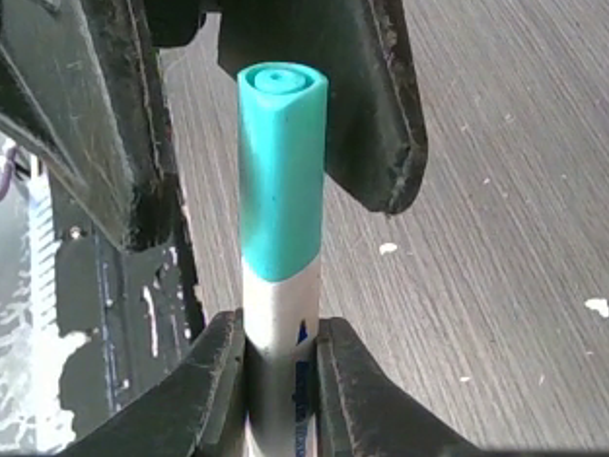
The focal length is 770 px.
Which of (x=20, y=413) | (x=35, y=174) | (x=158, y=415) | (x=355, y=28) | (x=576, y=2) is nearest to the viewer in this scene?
(x=158, y=415)

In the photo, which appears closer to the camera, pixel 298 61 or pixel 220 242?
pixel 298 61

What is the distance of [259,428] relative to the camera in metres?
0.137

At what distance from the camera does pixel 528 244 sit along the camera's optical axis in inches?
13.26

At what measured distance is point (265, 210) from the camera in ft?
0.356

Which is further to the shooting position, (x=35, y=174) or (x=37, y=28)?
(x=35, y=174)

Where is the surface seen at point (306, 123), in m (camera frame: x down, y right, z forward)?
(-0.014, 0.000, 0.102)

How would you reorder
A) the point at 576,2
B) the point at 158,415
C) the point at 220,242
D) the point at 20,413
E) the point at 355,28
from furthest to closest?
1. the point at 20,413
2. the point at 220,242
3. the point at 576,2
4. the point at 355,28
5. the point at 158,415

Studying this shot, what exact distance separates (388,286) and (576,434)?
0.368ft

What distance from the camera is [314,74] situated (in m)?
0.104

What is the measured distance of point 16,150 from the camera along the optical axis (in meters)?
0.621

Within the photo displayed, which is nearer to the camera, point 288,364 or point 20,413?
point 288,364

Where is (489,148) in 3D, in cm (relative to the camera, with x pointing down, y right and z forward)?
(-3.8, 8.9, 36.9)

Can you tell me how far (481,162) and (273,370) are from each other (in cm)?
26.3

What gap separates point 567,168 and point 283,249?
261 mm

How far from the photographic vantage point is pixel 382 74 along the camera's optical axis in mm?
113

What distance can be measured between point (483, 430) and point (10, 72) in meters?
0.246

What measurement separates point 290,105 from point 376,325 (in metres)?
0.274

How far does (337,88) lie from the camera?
124mm

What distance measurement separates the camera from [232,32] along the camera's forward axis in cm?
16.2

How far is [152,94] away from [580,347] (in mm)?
255

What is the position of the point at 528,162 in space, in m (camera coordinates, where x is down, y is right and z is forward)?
(-0.030, 0.103, 0.354)

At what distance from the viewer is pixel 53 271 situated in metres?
0.525
